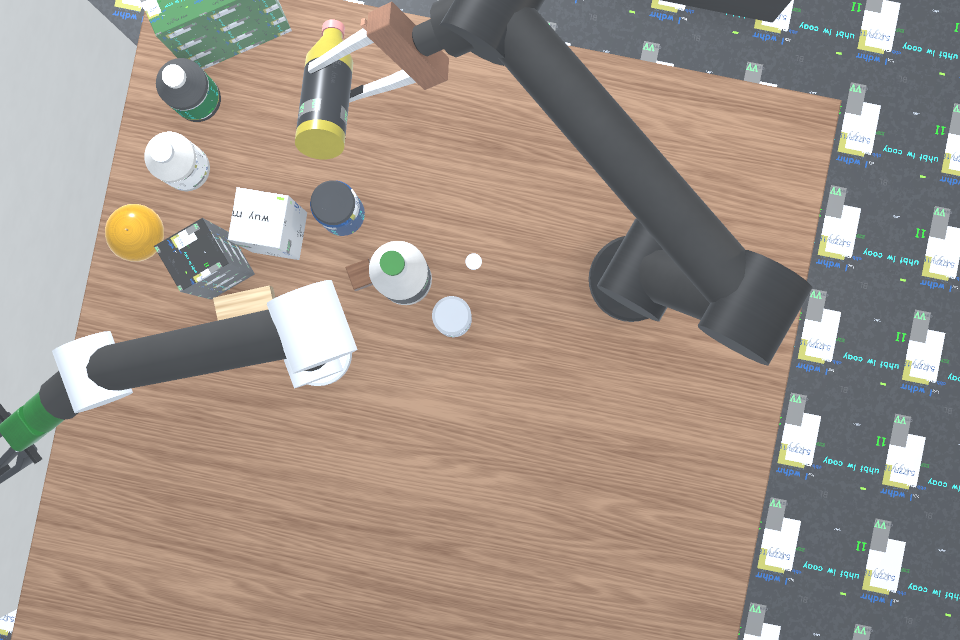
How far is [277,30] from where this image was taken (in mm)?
1868

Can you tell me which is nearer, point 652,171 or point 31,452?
point 652,171

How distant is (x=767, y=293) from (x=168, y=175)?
83.0 centimetres

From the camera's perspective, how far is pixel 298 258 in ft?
6.153

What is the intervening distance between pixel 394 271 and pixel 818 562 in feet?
4.674

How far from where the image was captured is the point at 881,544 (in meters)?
2.635

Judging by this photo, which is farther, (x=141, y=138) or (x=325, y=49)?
(x=141, y=138)

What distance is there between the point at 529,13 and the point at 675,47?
1.212m

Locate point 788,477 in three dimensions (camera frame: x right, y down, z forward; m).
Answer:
(0.628, 0.321, 2.639)

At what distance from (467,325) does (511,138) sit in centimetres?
31.3

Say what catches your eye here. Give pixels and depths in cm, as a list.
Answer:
- bottle (325,99): 163.8 cm
- jar (337,207): 175.2 cm

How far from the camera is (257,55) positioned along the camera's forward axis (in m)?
1.898

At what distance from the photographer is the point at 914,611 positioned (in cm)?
263.0

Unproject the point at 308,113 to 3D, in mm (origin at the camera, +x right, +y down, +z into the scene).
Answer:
(-216, -260, 1630)

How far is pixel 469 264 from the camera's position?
6.185 feet

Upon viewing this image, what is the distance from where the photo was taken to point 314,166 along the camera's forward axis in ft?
6.207

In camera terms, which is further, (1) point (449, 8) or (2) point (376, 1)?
(2) point (376, 1)

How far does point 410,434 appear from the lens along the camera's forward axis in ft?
6.162
